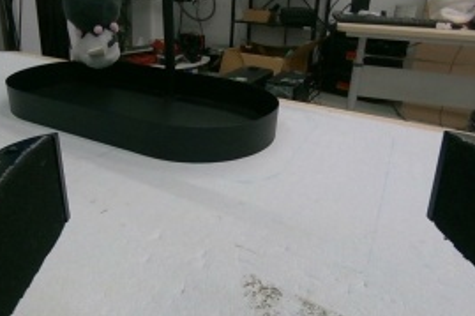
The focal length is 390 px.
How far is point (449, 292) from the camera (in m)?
0.182
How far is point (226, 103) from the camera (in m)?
0.430
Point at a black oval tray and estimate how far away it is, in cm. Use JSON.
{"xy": [163, 101], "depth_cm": 44.1}
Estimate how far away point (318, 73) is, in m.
2.868
